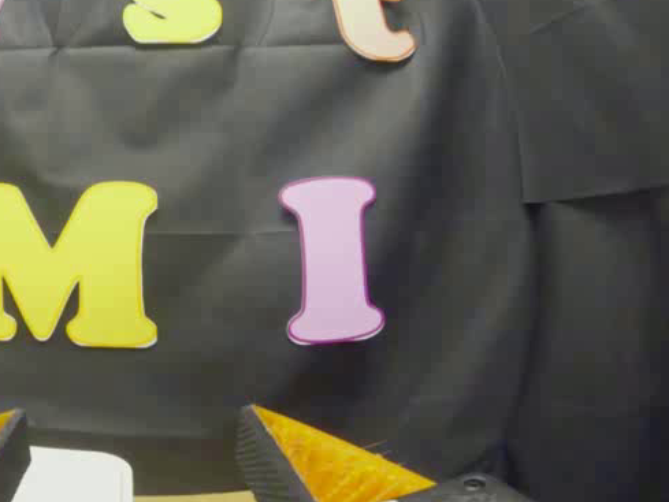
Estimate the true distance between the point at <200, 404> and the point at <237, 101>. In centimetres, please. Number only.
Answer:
57.7
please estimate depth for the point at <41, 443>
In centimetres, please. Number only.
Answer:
53.8
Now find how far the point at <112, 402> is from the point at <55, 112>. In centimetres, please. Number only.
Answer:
57.0
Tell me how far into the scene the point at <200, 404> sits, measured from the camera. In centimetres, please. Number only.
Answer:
64.6
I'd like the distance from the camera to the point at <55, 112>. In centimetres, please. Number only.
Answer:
59.7
